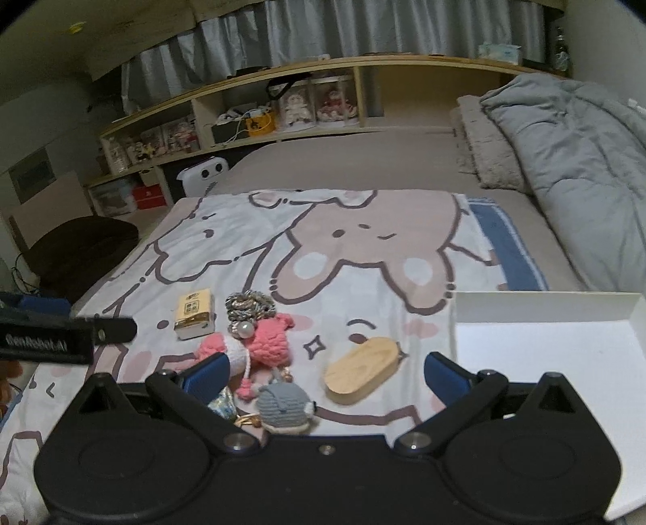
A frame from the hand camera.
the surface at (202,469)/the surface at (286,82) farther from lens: The surface at (286,82).
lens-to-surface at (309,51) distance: 109.9 cm.
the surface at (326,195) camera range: 65.1 cm.
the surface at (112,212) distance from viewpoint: 152.1 cm.
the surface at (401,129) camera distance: 101.2 cm.
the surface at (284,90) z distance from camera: 101.8 cm.
